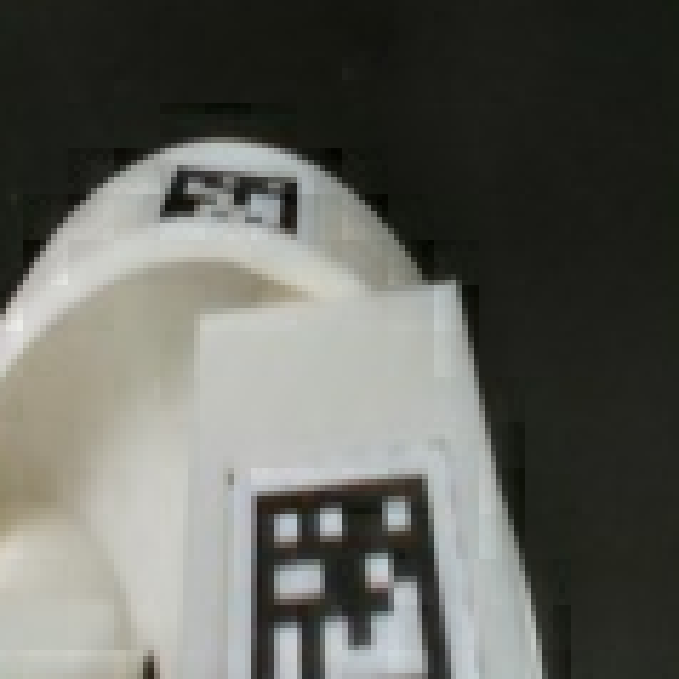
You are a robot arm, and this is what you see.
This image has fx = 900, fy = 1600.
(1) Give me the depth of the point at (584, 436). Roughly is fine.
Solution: Somewhere near 16 centimetres.
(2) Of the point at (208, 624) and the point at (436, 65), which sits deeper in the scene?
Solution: The point at (436, 65) is further.
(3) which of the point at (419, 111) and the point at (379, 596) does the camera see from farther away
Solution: That's the point at (419, 111).
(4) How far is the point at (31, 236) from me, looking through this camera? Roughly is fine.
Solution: Close to 15 centimetres.
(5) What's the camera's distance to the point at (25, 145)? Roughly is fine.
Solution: It's roughly 15 centimetres from the lens.
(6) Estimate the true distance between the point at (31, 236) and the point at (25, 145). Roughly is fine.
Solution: Looks like 1 centimetre.
